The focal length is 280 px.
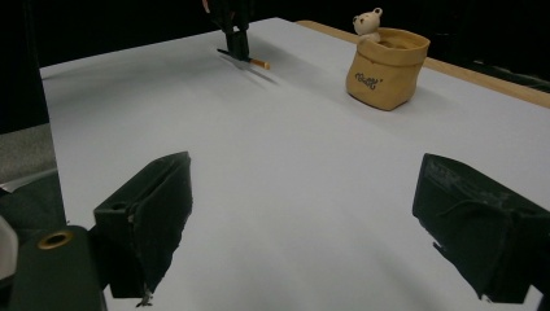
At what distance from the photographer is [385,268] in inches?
7.55

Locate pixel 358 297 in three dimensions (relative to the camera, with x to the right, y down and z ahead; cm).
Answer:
(5.3, 9.0, 17.8)

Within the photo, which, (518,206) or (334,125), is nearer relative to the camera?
(518,206)

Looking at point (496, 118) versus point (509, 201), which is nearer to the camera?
point (509, 201)

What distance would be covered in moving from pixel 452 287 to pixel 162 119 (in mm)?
329

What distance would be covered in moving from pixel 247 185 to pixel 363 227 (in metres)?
0.10

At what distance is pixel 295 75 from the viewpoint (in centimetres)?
43.3

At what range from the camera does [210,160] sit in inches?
11.28

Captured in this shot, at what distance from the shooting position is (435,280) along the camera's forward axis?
7.25 inches

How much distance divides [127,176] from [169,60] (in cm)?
30.0

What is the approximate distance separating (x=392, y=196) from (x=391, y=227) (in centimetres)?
3.4

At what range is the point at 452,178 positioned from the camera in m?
0.08

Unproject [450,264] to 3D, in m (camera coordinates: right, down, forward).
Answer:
(0.121, 0.075, 0.192)

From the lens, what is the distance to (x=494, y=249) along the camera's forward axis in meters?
0.07

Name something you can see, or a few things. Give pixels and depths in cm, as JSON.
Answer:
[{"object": "tiny bear toy", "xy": [367, 23], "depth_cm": 31.3}]

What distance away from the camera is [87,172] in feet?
0.91

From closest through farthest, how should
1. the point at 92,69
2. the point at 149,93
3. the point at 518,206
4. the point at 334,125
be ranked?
the point at 518,206, the point at 334,125, the point at 149,93, the point at 92,69

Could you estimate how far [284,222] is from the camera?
22.5 centimetres
